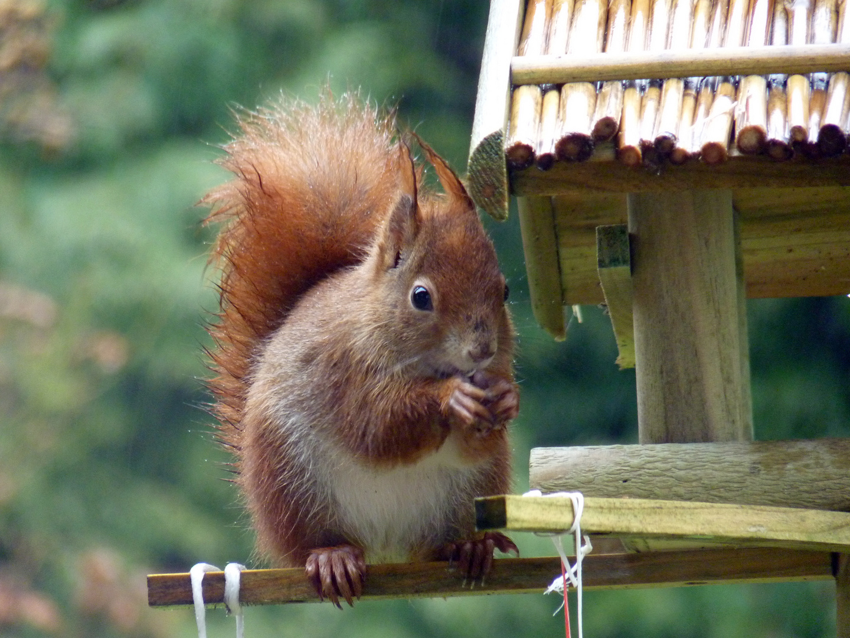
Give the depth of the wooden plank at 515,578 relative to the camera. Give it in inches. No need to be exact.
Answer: 28 in from the camera.
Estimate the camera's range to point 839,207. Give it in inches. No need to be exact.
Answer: Estimated at 31 in.
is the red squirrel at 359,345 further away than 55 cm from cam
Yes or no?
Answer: yes
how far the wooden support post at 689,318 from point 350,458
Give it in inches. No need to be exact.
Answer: About 6 in, straight-line.
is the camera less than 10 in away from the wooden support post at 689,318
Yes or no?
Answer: no
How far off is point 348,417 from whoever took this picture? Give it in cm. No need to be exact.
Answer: I'd estimate 76 cm.
